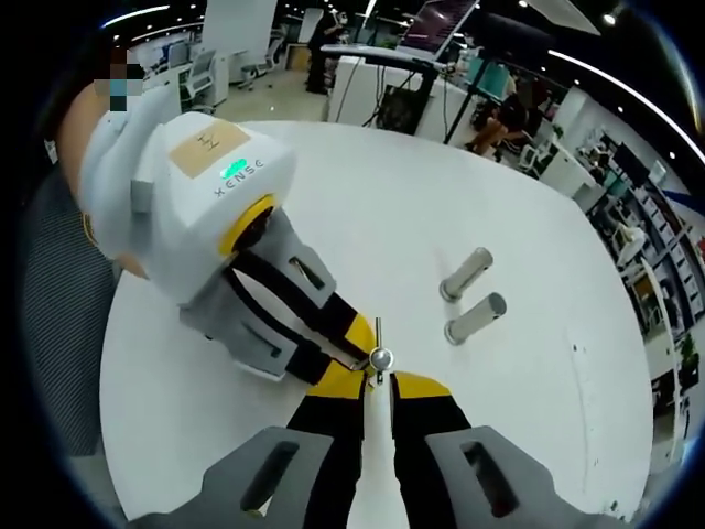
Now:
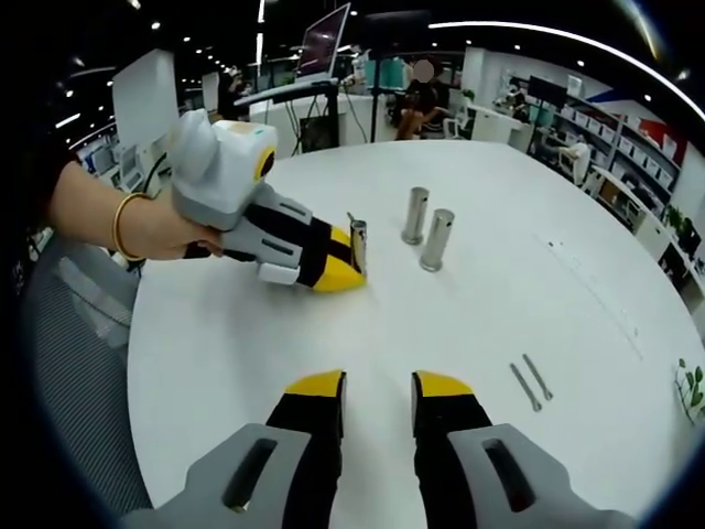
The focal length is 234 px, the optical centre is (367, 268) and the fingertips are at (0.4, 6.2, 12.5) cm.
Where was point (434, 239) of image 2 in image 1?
[472, 320]
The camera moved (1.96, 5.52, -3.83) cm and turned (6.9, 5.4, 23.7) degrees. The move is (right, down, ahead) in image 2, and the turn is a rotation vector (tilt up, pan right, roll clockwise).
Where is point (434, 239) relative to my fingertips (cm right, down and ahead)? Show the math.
Same point in image 1: (472, 320)
Lens distortion: small
Without the rotation = (472, 320) rotated by (-6.9, -5.4, -23.7) degrees = (466, 305)
Shift in y = 305 − 239 = 66 px
Pixels from centre = 305 − 268 = 37 px
Depth = (focal length × move down − pixels from centre × move ahead) ÷ shift = (234 × 5.52 − 37 × (-3.83)) ÷ 66 = (1291.68 − (-141.71)) ÷ 66 = 1433.39 ÷ 66 = 21.7 cm
Right of the camera ≈ 6.4 cm
Down from the camera ≈ -2.7 cm
From the fingertips = (right, down, depth) − fingertips = (6.4, -2.7, 21.7) − (0.4, 6.2, 12.5) = (6.0, -8.9, 9.2) cm
Between the fingers? no
